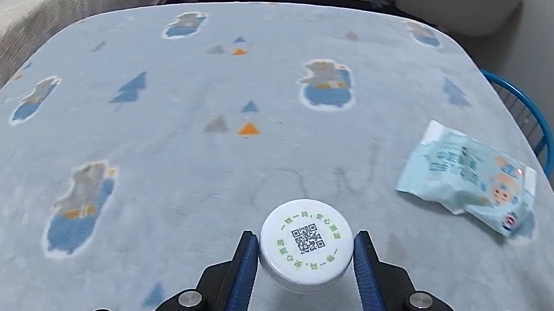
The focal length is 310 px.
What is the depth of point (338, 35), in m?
0.37
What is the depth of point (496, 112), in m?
0.30
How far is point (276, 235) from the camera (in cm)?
11.9
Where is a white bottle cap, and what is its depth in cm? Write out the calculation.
Position in the image: (307, 240)
Opposite edges: (306, 199), (306, 293)
Size in pixels = 293 - 199 = 94 px
Physical size ~ 3.9 cm
Depth = focal length * physical size / size in pixels = 310 * 3.9 / 94 = 12.9 cm
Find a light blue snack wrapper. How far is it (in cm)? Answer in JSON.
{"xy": [451, 167], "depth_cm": 19.7}
